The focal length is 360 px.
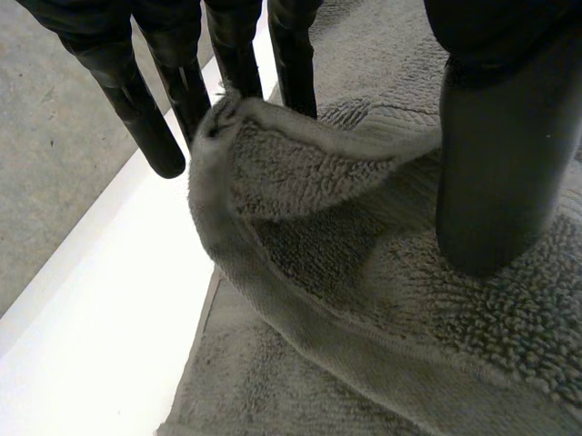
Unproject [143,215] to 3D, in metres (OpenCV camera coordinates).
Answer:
(-0.168, -0.006, 0.403)

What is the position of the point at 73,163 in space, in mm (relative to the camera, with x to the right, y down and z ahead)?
(-345, -90, 559)

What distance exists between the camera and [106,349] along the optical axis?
0.286 meters

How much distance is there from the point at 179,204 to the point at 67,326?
0.169 metres

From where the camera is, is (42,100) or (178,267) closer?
(178,267)

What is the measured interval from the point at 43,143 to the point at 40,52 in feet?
0.425

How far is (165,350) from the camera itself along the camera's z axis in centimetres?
24.5

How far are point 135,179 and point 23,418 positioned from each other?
0.305 meters

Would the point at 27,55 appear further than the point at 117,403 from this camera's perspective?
Yes

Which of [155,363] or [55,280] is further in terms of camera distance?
[55,280]

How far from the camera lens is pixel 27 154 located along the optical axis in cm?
52.2

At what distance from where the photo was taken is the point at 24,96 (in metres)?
0.506

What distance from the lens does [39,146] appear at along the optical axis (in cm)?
52.8

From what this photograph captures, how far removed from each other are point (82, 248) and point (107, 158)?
0.179 meters

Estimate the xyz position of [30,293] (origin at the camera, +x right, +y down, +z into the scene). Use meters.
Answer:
(-0.379, 0.106, 0.513)

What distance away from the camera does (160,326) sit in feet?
0.859

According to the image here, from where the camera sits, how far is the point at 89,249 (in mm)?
454

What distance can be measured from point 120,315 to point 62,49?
0.444 m

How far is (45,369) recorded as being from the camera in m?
0.337

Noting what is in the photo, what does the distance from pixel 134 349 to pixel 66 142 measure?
1.396 ft

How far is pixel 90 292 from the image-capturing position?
37.1cm

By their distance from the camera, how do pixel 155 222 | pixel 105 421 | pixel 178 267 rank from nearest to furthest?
pixel 105 421, pixel 178 267, pixel 155 222

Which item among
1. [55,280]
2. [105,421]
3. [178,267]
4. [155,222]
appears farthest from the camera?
[55,280]
